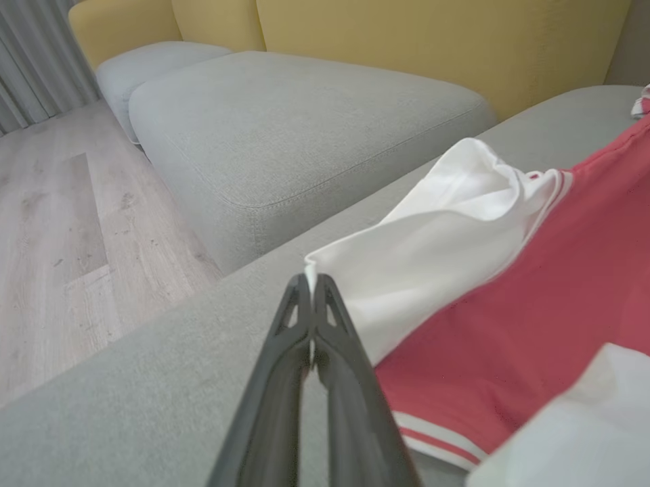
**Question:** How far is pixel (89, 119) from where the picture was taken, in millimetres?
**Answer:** About 2278mm

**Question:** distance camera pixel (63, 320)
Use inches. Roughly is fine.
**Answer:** About 32in

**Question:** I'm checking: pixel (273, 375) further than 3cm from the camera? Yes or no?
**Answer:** Yes

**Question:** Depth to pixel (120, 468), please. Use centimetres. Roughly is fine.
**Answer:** About 18cm

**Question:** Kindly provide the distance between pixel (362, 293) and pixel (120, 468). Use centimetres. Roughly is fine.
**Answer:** About 18cm

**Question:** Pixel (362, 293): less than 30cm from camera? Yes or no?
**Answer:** Yes

